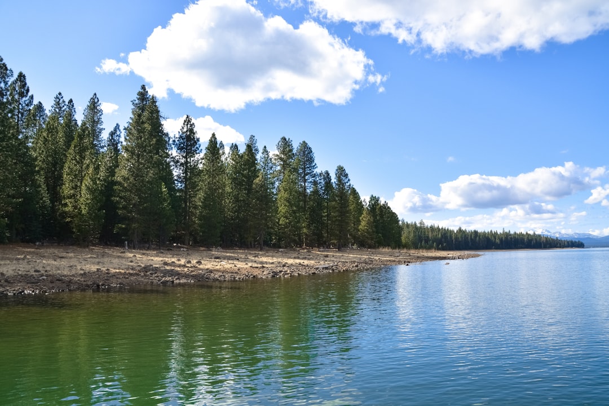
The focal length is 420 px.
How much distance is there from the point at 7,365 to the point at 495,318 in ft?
74.8

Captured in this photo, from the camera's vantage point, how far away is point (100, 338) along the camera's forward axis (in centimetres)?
1839

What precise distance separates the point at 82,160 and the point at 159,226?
48.6 feet

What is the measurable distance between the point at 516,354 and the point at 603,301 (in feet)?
57.9

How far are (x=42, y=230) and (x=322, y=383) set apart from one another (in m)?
56.0

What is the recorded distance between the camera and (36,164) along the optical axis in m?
53.1

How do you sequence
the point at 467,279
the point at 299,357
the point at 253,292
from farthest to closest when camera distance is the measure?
the point at 467,279 → the point at 253,292 → the point at 299,357

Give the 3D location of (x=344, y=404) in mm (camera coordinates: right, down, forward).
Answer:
(1065, 5386, 11156)

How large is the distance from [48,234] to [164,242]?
50.1 ft

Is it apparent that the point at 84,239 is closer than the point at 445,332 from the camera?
No

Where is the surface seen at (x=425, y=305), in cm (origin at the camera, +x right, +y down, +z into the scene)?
(819, 697, 2820)

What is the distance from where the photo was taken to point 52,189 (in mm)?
61750

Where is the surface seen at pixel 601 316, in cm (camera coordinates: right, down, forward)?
(1685, 642, 2364)

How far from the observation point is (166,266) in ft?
145

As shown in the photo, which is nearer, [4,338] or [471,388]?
[471,388]

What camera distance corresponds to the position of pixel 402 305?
28.1 metres

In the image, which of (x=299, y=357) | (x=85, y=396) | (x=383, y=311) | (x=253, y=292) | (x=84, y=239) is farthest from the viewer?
(x=84, y=239)

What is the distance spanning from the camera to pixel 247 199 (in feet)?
239

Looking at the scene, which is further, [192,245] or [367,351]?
[192,245]

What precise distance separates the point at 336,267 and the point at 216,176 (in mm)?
26830

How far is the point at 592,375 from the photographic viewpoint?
13.5 m

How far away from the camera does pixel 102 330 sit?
65.2 ft

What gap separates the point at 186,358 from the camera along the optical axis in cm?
1562
